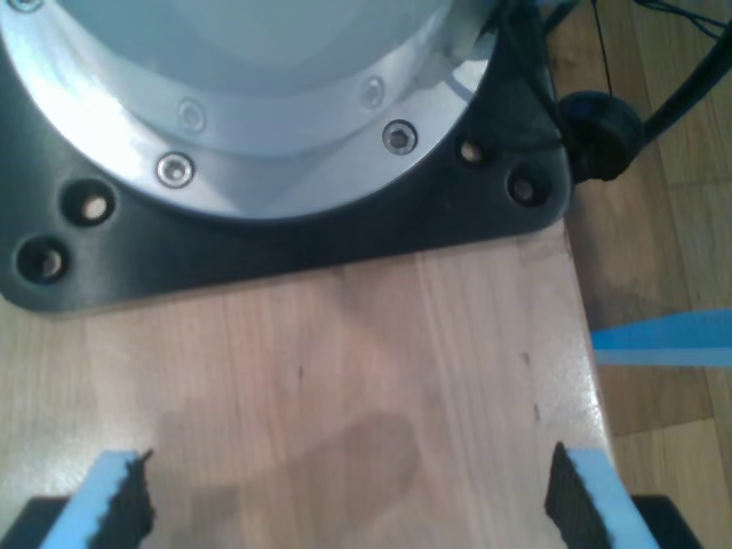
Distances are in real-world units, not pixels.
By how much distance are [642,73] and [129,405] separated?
1.00 meters

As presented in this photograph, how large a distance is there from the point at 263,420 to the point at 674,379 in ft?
2.84

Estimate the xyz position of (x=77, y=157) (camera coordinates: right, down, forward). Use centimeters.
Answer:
(-6.7, -2.8, 16.2)

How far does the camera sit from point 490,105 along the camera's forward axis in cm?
16.9

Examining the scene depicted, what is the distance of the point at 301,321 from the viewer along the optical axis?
18.0cm

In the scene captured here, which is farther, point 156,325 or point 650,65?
point 650,65

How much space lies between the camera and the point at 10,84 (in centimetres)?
16.7

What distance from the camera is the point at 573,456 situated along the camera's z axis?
11.9 centimetres

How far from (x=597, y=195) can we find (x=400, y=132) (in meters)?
0.87

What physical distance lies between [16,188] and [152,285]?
0.129 feet

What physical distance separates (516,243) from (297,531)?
3.69 inches

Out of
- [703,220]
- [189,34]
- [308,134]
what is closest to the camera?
[189,34]

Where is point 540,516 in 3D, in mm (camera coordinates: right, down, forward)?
(45, 61, 182)

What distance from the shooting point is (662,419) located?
91.7 centimetres

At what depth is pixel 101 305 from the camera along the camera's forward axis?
0.17 meters

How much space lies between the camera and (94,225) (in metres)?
0.17

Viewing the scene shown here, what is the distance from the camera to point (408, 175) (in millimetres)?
170

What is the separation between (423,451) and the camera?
7.09 inches

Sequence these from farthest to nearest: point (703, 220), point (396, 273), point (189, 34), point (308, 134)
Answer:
point (703, 220), point (396, 273), point (308, 134), point (189, 34)

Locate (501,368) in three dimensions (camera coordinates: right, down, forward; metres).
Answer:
(0.035, 0.024, 0.185)

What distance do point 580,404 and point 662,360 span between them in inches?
14.26

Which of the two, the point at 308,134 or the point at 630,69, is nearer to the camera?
the point at 308,134

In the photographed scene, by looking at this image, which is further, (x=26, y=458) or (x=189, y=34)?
(x=26, y=458)
